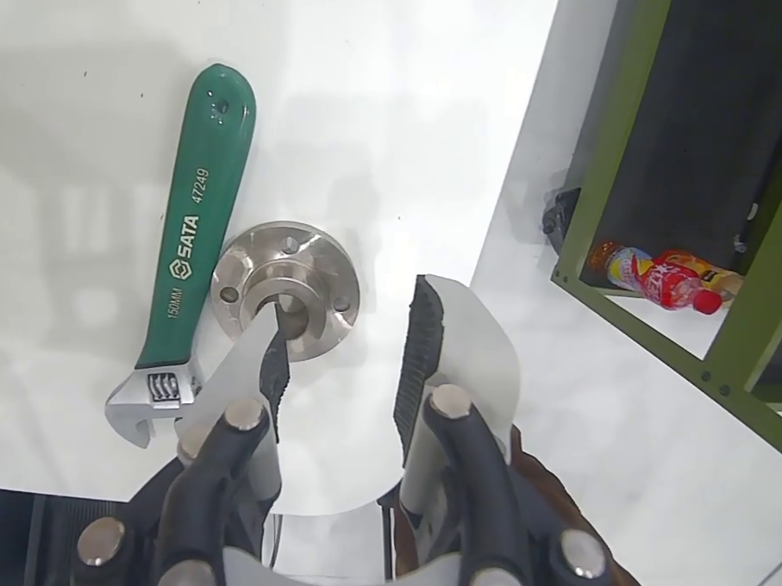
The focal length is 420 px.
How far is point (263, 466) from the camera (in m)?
0.085
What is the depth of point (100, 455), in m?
0.192
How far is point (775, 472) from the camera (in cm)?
122.0
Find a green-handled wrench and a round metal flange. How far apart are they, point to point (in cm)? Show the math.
Green-handled wrench: pixel (219, 115), depth ≈ 12.9 cm
Round metal flange: pixel (292, 264), depth ≈ 15.2 cm
Difference in the image plane ≈ 4.8 cm
Depth difference = 15.2 − 12.9 = 2.3 cm
Distance = √(difference in the image plane² + depth difference²) = √(4.8² + 2.3²) = 5.3 cm
